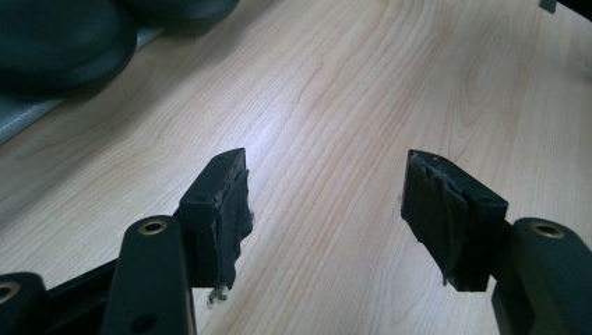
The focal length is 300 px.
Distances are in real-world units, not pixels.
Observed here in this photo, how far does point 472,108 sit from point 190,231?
0.910 feet

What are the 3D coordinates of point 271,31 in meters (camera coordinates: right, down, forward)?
(-0.021, -0.114, 0.253)

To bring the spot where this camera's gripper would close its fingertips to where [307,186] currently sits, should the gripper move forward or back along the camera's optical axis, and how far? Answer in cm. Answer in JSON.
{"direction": "forward", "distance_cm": 8.6}

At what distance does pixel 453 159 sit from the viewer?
237mm

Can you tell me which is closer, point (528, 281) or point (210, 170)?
point (528, 281)

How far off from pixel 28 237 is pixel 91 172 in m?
0.042

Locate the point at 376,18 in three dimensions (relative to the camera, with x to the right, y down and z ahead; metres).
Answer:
(0.078, -0.145, 0.293)

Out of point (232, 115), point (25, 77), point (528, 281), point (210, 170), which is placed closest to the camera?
point (528, 281)

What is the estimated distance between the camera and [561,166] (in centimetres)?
26.3

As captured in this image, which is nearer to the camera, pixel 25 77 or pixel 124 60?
pixel 25 77

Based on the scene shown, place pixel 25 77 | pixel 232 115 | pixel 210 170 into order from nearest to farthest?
1. pixel 210 170
2. pixel 25 77
3. pixel 232 115

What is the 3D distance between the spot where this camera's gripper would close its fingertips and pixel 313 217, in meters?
0.083

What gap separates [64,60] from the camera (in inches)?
6.14

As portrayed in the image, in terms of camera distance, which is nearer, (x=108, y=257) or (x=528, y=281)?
(x=528, y=281)

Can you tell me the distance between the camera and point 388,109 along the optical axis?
24.4 centimetres

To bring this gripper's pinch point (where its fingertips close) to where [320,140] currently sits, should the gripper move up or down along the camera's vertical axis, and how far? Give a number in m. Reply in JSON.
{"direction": "up", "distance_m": 0.021}

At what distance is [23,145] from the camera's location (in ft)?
0.551

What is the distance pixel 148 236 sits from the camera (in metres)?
0.067

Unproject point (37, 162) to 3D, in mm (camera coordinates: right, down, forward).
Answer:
(-143, -3, 166)

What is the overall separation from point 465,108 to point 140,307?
29.0cm

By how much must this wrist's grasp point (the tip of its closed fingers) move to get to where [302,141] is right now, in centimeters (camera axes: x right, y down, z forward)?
(-0.6, -2.0, 10.0)

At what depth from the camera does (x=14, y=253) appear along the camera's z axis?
0.478ft

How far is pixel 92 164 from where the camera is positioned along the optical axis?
0.173m

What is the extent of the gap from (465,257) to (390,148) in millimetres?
158

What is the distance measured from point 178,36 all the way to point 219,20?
0.130ft

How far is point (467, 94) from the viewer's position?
276mm

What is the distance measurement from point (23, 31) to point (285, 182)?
0.162m
